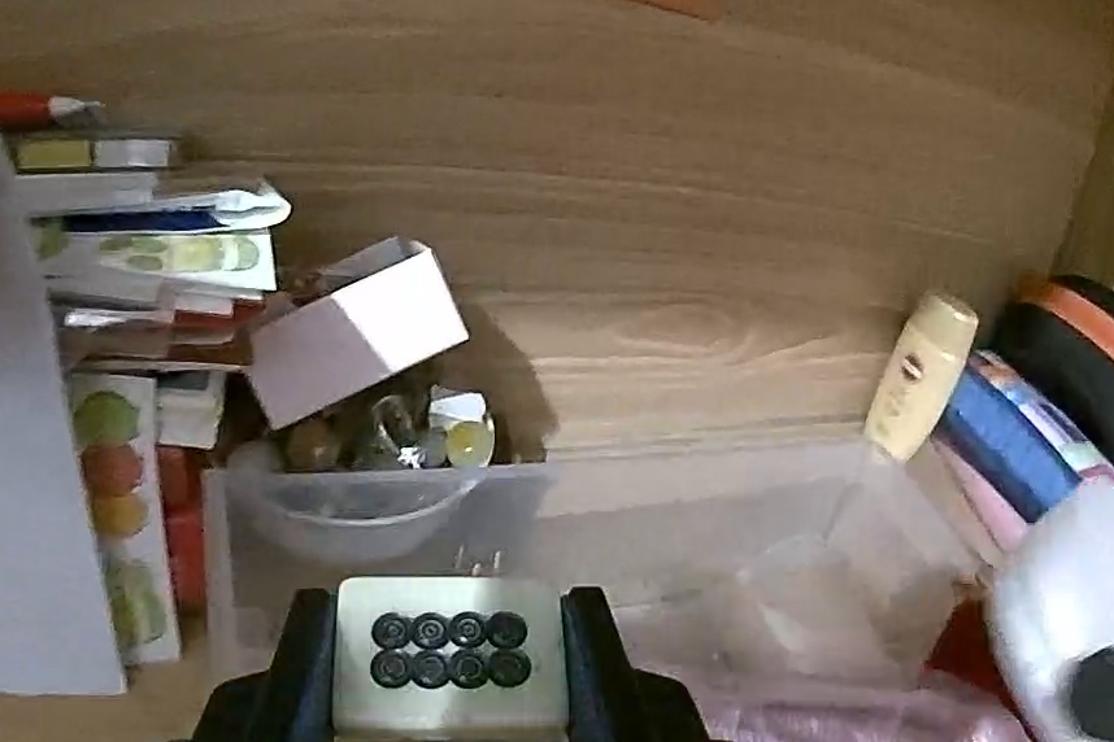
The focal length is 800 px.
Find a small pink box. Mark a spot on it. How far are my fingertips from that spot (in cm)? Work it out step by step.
Where the fingertips would meet: at (450, 618), depth ≈ 13.1 cm
Small pink box: at (360, 332), depth ≈ 25.1 cm
Forward = object depth − fingertip depth = 25.1 − 13.1 = 12.0 cm
Right of the fingertips ≈ -2.9 cm
Down from the fingertips ≈ -5.9 cm
Distance = √(forward² + right² + down²) = √(12.0² + (-2.9)² + (-5.9)²) = 13.7 cm
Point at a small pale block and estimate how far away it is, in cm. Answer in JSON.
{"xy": [451, 659], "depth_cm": 10.9}
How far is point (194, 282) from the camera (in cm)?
18.6
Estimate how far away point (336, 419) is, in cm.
26.7
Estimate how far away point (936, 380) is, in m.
0.371
